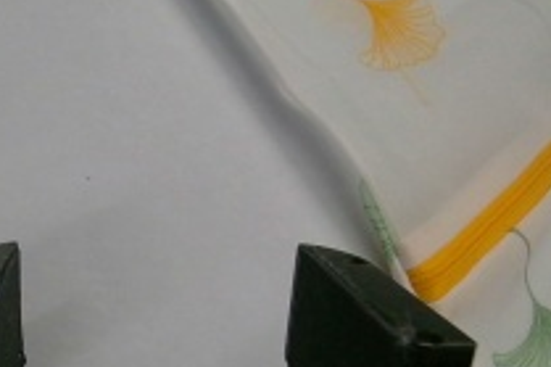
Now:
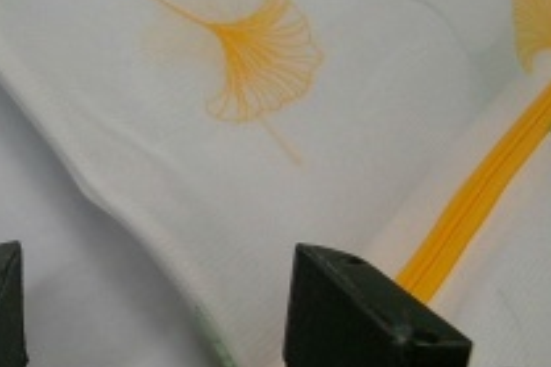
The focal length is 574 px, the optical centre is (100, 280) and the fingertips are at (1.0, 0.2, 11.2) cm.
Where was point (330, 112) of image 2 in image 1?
[450, 74]
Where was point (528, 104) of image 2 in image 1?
out of view
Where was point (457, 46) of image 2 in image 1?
out of view
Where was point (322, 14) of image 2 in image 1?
[444, 4]
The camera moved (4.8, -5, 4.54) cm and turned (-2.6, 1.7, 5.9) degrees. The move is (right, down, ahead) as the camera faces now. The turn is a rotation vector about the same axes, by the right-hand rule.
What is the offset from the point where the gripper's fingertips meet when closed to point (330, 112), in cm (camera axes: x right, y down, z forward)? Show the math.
Match in image 1: (450, 74)
Lens distortion: small
Corrected for the turn = (450, 74) rotated by (2.6, -1.7, -5.9) degrees = (409, 14)
Parallax in y = 14 - 112 = -98 px
Pixels from centre = 14 - 280 = -266 px
Depth = (focal length * move down - pixels from centre * move ahead) / parallax = (574 * (-5) - (-266) * 4.54) / (-98) = (-2870 - (-1207.64)) / (-98) = -1662.36 / (-98) = 17.0 cm
Right of the camera = (x - centre x) * depth / focal length = (330 - 100) * 17.0 / 574 = 6.8 cm
Down from the camera = (y - centre y) * depth / focal length = (112 - 280) * 17.0 / 574 = -5.0 cm
From the fingertips = (right, down, depth) - fingertips = (6.8, -5.0, 17.0) - (1.0, 0.2, 11.2) = (5.8, -5.2, 5.8) cm
Is that point where the fingertips would close? no
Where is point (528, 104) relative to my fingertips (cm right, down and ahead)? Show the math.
Match in image 1: out of view, so can't triangulate
Estimated depth ≈ 19.2 cm
Right of the camera ≈ 14.5 cm
Down from the camera ≈ -5.9 cm
From the fingertips = (right, down, depth) - fingertips = (14.5, -5.9, 19.2) - (1.0, 0.2, 11.2) = (13.5, -6.1, 8.0) cm
Is that point where the fingertips would close? no
